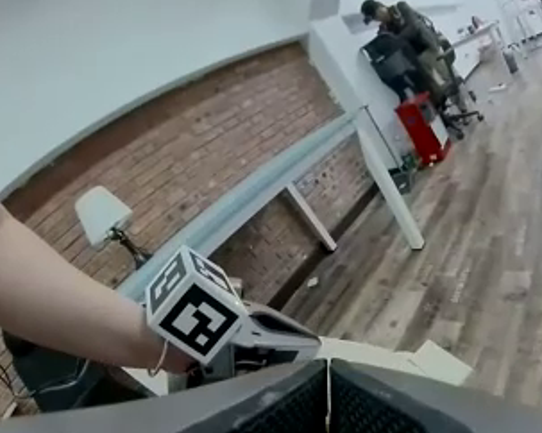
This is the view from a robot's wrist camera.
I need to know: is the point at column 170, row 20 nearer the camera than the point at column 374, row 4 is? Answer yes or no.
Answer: yes
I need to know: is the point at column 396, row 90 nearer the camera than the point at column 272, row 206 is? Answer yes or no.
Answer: no
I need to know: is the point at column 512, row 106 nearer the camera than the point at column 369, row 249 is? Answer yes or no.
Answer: no
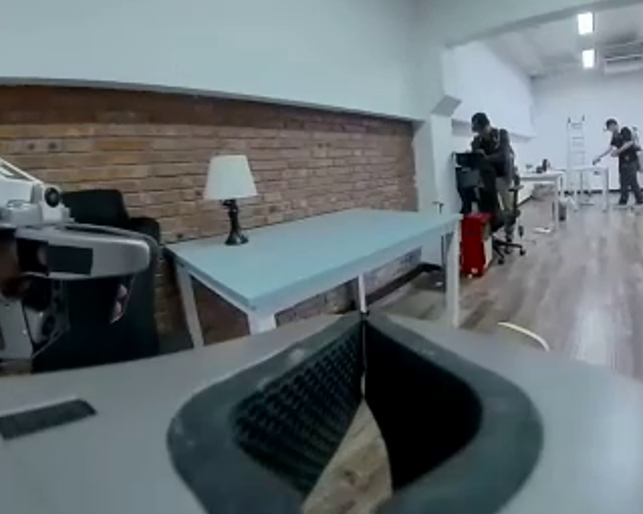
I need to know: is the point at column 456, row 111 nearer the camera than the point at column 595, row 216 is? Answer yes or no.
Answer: yes
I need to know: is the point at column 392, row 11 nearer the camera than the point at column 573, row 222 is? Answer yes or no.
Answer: yes
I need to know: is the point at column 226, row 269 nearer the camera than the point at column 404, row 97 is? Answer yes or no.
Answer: yes
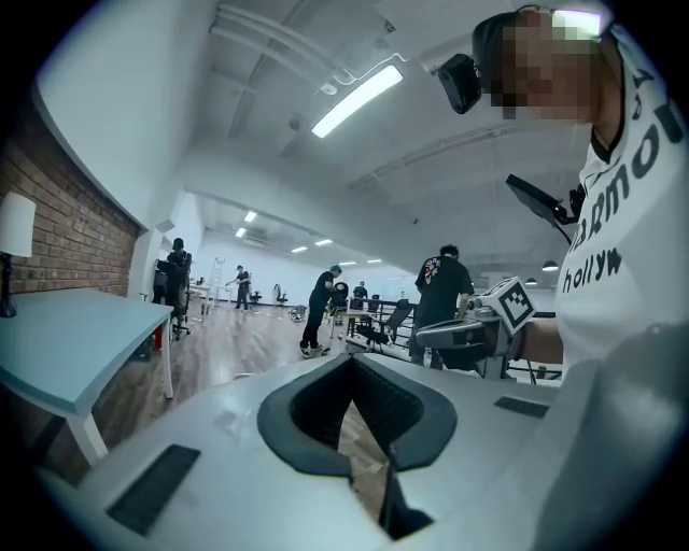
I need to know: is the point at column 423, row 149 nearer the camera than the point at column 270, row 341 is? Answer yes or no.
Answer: yes
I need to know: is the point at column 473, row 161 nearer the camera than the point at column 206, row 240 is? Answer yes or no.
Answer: yes
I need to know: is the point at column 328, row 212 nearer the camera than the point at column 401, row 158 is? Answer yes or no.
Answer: no
